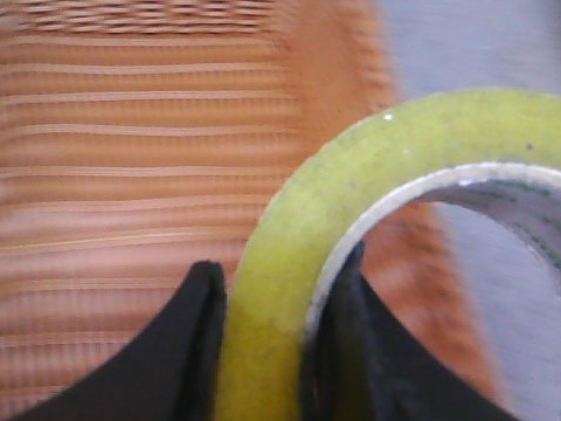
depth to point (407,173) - 10.3 cm
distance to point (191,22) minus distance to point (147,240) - 6.1 cm
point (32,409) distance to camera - 6.4 cm
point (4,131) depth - 30.1 cm
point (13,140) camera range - 29.9 cm
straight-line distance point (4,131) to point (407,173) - 26.2 cm
